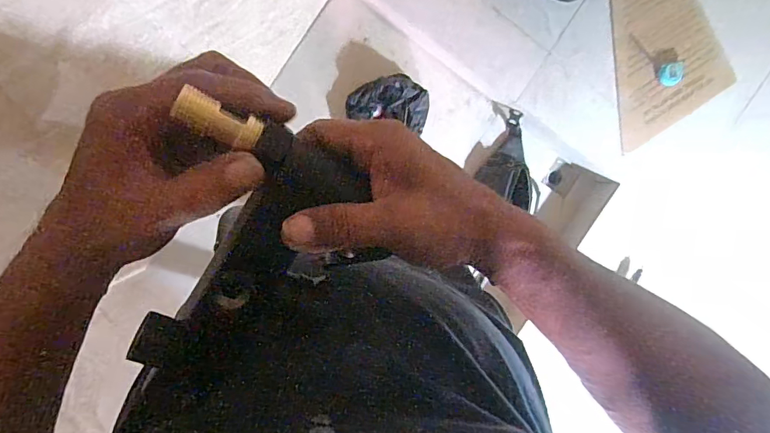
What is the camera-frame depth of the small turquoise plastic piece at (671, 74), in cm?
134.1
